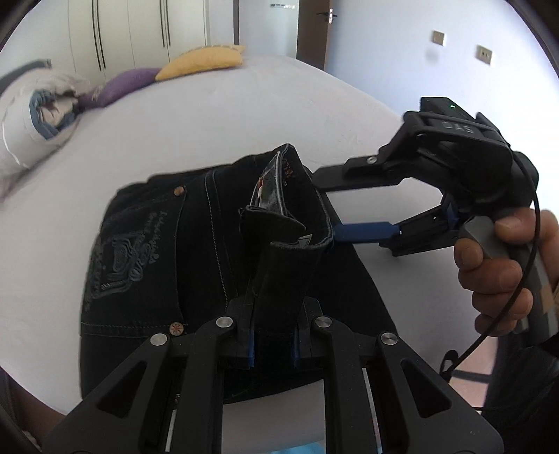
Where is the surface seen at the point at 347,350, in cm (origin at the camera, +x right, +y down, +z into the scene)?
(2.5, 4.3, 6.4)

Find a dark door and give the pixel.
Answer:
[314, 27]

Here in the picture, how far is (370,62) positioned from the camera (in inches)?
51.06

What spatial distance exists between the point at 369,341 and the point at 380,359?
12mm

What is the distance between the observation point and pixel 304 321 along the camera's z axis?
0.280 ft

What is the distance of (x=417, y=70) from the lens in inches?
35.70

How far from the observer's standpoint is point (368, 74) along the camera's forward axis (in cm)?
138.9

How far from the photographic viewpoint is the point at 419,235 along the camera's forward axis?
0.136 m

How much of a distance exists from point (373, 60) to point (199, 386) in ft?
6.675

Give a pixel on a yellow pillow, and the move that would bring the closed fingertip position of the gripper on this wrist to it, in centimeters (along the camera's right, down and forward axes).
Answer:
(202, 60), offset (-34.6, -83.1, 64.7)

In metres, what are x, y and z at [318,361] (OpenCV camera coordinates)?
(0.016, 0.050, 0.068)

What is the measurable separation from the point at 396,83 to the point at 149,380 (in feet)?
5.904

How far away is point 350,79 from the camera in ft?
5.441

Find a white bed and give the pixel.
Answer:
(244, 115)

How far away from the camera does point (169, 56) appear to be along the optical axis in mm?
1537

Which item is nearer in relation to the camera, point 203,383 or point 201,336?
point 203,383

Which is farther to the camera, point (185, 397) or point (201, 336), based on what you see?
point (201, 336)

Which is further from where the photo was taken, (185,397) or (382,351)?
(382,351)

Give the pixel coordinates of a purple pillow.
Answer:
(122, 85)

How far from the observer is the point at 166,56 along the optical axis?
1.522 m
